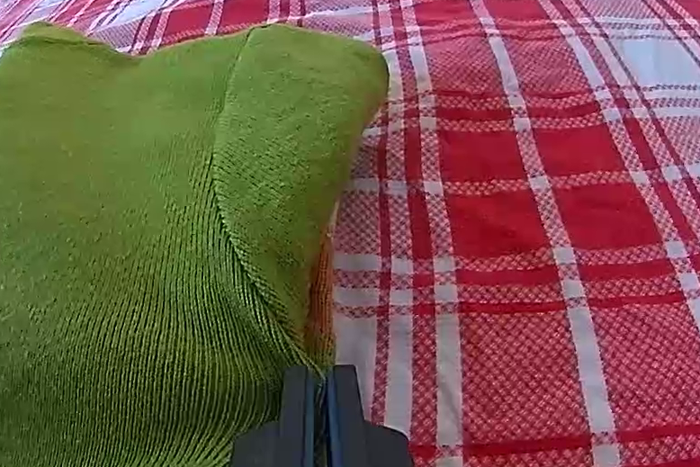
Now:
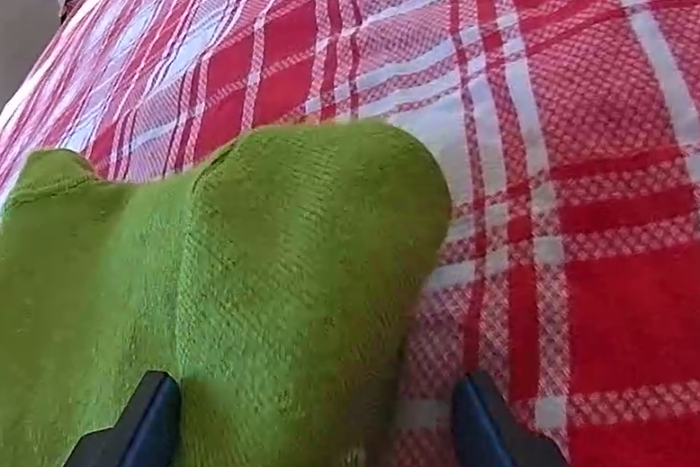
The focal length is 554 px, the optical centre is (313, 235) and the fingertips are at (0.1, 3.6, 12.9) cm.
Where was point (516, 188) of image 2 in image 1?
[410, 97]
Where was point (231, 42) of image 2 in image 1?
[190, 6]
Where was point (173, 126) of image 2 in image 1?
[128, 48]
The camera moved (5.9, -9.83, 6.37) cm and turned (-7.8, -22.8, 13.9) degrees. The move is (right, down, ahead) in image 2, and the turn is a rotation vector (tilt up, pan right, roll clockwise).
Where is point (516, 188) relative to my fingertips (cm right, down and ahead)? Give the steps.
Same point in image 1: (410, 97)
Lens distortion: small
With the camera's turn undone = (410, 97) rotated by (7.8, 22.8, -13.9) degrees = (621, -71)
Shift in y = -71 - 188 = -259 px
Pixels from centre = -71 - 235 = -306 px
Depth = (focal length × move down - pixels from centre × move ahead) / shift = (554 × (-9.83) - (-306) × 6.37) / (-259) = (-5445.82 - (-1949.22)) / (-259) = -3496.6 / (-259) = 13.5 cm
Right of the camera ≈ 5.2 cm
Down from the camera ≈ -1.2 cm
From the fingertips = (right, down, depth) - fingertips = (5.2, -1.2, 13.5) - (0.1, 3.6, 12.9) = (5.1, -4.8, 0.6) cm
Would closing now pinch that exact spot? no
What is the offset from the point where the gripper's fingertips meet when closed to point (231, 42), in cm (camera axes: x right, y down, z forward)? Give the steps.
Same point in image 1: (190, 6)
Lens distortion: too large to triangulate
Depth ≈ 28.9 cm
Right of the camera ≈ -4.5 cm
Down from the camera ≈ -10.6 cm
From the fingertips = (right, down, depth) - fingertips = (-4.5, -10.6, 28.9) - (0.1, 3.6, 12.9) = (-4.6, -14.2, 16.0) cm
Would closing now pinch that exact spot? no
